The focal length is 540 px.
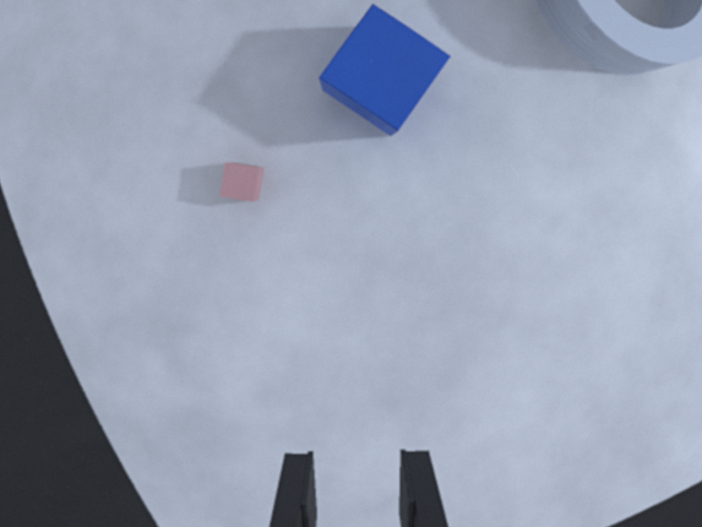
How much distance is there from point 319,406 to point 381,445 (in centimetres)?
4.9

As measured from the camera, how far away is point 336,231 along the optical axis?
307 mm

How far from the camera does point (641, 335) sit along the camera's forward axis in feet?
1.051

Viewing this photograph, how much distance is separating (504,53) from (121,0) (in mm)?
231

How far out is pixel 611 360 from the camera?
323mm

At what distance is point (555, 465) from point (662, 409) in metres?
0.088

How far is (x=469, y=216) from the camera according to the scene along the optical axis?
30.6 cm

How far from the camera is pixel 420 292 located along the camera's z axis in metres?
0.314

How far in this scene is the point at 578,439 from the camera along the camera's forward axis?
0.333 m

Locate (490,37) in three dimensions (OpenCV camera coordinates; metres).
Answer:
(0.081, -0.131, 0.287)

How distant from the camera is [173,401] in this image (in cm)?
32.6

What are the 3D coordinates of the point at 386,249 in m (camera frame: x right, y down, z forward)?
(0.020, -0.008, 0.309)

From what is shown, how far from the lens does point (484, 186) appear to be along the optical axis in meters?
0.303

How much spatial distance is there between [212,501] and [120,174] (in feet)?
0.739

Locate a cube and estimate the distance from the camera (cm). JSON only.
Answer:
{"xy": [382, 70], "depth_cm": 24.7}
